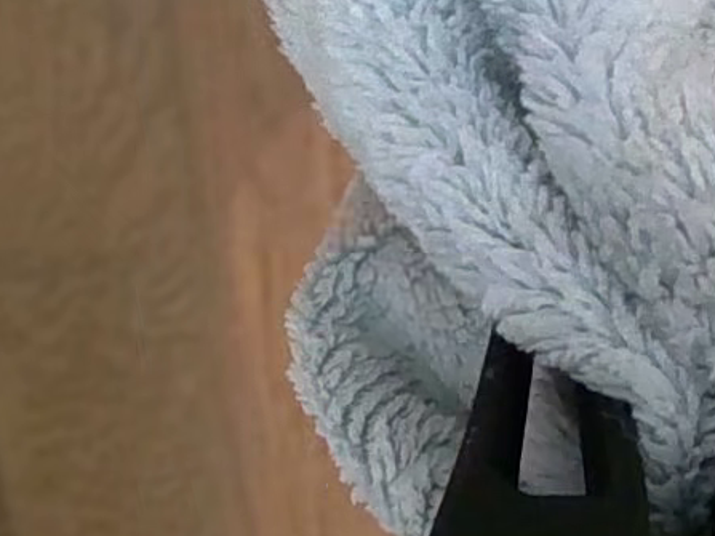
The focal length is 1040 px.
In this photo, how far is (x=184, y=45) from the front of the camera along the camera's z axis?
0.474 metres

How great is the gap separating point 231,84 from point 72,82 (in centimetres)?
6.8

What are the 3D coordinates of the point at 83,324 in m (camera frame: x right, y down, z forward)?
(-0.132, 0.027, 0.552)

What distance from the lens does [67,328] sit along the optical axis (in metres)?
0.554

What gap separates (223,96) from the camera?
0.485m

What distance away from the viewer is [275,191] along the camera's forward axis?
1.664ft

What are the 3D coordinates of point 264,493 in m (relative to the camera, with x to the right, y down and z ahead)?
(-0.049, 0.124, 0.604)

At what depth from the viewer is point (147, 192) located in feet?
1.683

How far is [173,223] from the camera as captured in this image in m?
0.520

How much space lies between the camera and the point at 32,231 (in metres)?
0.527

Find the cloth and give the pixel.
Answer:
(639, 69)

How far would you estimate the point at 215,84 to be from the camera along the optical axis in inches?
18.97
